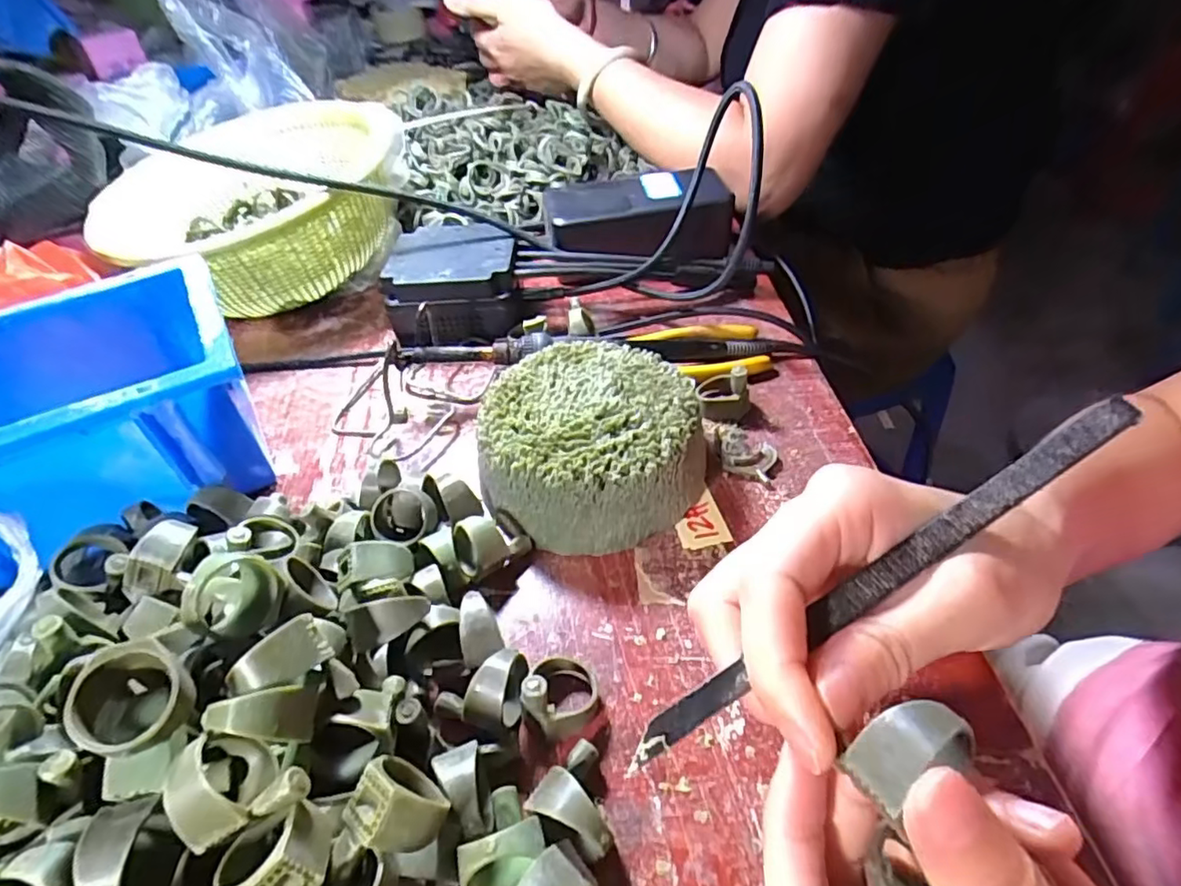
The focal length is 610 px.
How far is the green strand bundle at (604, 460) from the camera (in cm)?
29.4
